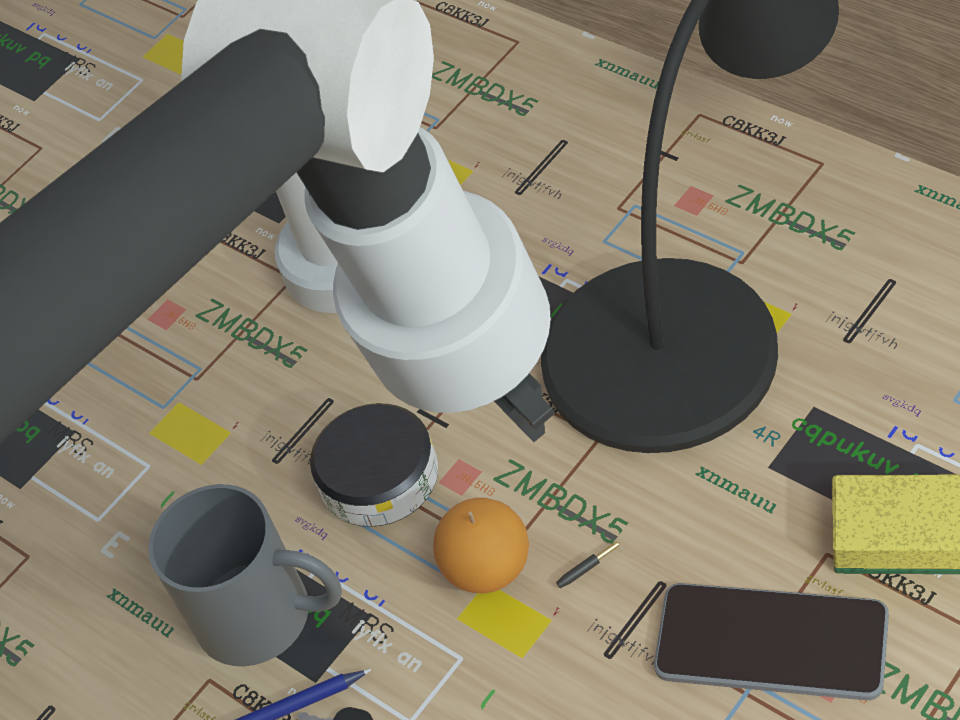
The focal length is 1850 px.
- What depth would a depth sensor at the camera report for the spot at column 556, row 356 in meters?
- About 1.31 metres from the camera.
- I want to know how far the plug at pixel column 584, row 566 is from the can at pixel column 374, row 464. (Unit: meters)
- Approximately 0.16 metres.
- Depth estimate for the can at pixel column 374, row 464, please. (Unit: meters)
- Roughly 1.26 metres from the viewpoint.
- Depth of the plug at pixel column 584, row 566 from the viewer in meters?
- Around 1.21 metres.
